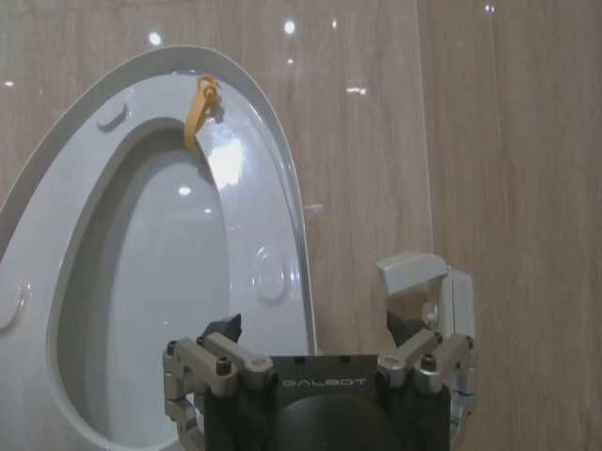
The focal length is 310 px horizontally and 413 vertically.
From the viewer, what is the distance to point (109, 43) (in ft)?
2.287

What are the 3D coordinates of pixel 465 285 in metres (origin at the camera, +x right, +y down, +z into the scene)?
(0.284, 0.074, 0.536)

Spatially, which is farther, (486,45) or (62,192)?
(486,45)

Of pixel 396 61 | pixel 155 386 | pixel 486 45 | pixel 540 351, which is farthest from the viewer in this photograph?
pixel 396 61

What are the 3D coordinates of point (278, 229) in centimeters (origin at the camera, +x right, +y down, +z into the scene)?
(-2.8, 0.0, 34.2)

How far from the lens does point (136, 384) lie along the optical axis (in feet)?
1.192

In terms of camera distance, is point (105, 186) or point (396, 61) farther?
point (396, 61)

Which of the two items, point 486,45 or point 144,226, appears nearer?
point 144,226

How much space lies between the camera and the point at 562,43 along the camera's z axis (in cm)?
38.4

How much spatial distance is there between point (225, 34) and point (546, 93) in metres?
0.610

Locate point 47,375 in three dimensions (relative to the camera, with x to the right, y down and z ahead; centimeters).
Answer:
(-26.3, 11.3, 31.2)

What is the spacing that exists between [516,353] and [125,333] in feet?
1.910

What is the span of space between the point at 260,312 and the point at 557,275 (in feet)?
1.309

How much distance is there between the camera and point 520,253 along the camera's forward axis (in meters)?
0.477

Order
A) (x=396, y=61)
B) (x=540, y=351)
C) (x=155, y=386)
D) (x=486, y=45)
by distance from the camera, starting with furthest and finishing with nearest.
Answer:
1. (x=396, y=61)
2. (x=486, y=45)
3. (x=540, y=351)
4. (x=155, y=386)

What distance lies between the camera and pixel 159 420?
352 millimetres

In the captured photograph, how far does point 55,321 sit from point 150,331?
95 mm

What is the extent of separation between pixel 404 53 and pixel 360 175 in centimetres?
23.1

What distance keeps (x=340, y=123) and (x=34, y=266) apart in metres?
0.536

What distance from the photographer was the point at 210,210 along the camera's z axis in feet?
1.304

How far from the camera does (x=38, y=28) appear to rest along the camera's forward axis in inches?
27.63

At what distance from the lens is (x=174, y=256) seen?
1.278 ft

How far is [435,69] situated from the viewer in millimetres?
658
